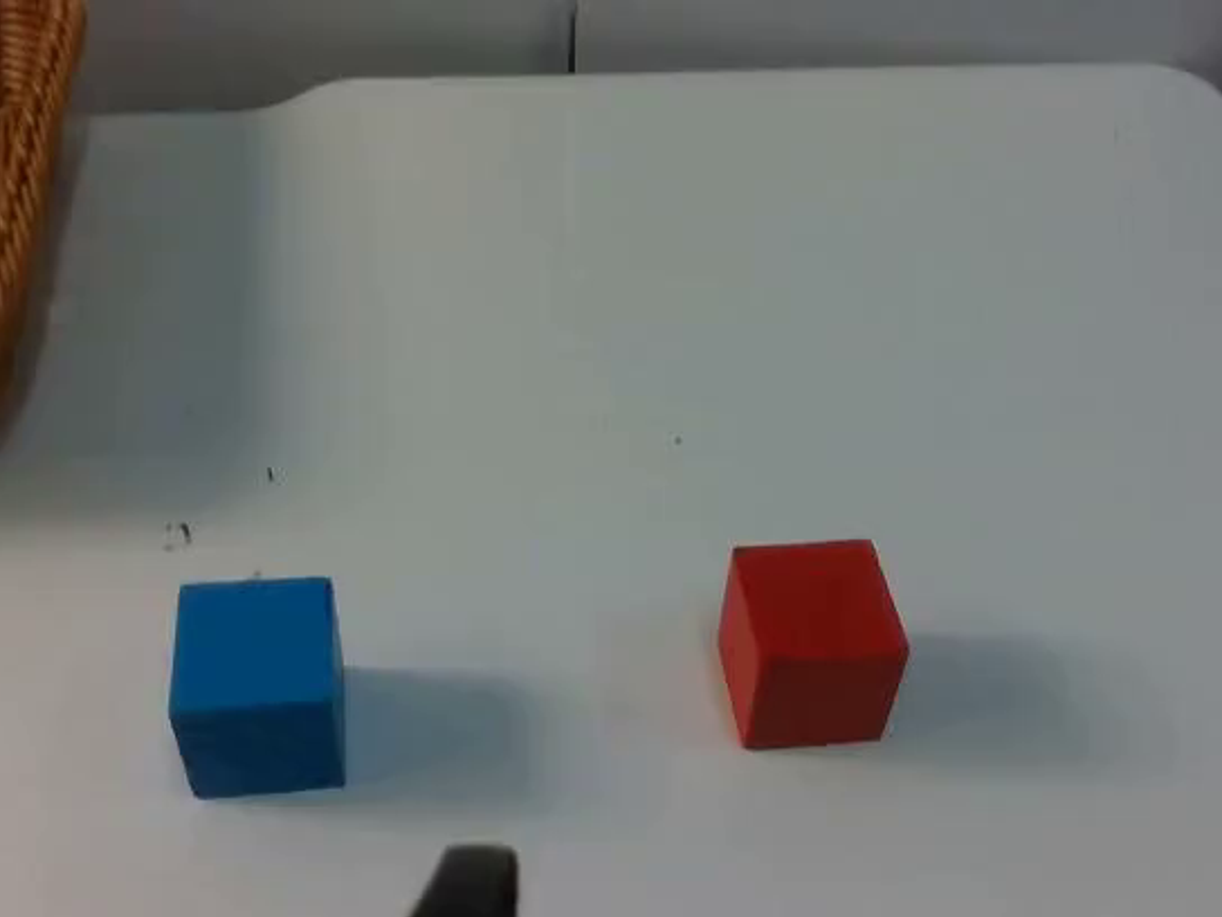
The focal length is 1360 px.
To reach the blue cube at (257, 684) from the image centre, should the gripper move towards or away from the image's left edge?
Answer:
towards
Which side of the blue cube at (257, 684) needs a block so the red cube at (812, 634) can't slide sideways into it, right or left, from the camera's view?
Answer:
right
